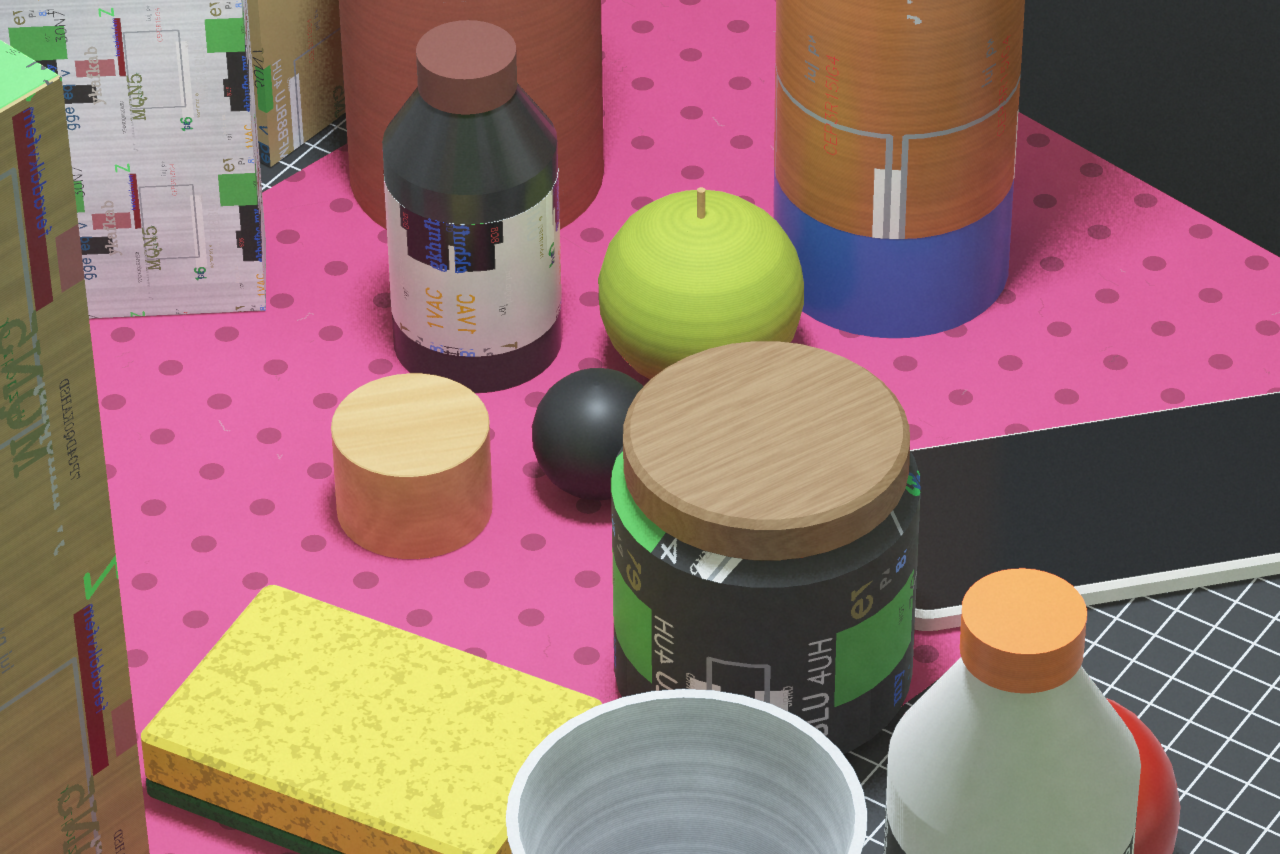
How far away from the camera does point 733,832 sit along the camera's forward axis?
118.8cm

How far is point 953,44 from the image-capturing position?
1.343 meters

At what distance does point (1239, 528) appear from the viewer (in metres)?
1.333

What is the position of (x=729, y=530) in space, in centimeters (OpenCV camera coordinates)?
(2.4, 2.8, 120.9)

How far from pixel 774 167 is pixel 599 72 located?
0.071 m

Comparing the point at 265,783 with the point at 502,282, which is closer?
the point at 265,783

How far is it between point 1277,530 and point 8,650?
1.320 ft

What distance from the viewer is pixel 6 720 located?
3.760 ft

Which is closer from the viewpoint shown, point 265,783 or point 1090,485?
point 265,783

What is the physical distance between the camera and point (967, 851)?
1.090 meters

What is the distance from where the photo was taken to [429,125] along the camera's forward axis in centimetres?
134.5

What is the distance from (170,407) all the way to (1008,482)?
26.1cm

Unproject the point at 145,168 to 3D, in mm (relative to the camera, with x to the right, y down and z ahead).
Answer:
(-153, -80, 1386)

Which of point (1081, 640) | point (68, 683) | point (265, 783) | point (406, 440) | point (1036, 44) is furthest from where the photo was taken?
point (1036, 44)

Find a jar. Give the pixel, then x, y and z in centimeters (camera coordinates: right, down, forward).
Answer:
[768, 536], at (3.5, 2.9, 120.8)

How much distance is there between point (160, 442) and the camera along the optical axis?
1.379m

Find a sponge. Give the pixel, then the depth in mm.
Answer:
(349, 734), 1247 mm

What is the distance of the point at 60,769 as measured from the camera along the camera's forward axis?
1.173 metres

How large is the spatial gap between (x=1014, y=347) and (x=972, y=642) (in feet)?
1.145
